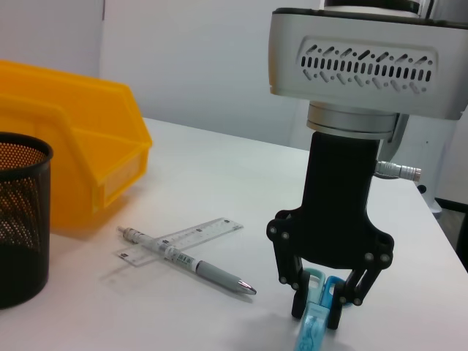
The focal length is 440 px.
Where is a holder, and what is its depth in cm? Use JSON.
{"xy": [22, 219], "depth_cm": 30.0}
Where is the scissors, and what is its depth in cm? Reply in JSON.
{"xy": [313, 329], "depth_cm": 33.2}
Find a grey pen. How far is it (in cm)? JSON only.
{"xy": [186, 260], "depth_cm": 38.9}
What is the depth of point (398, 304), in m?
0.395
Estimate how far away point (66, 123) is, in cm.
37.1
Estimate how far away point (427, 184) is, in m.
2.067
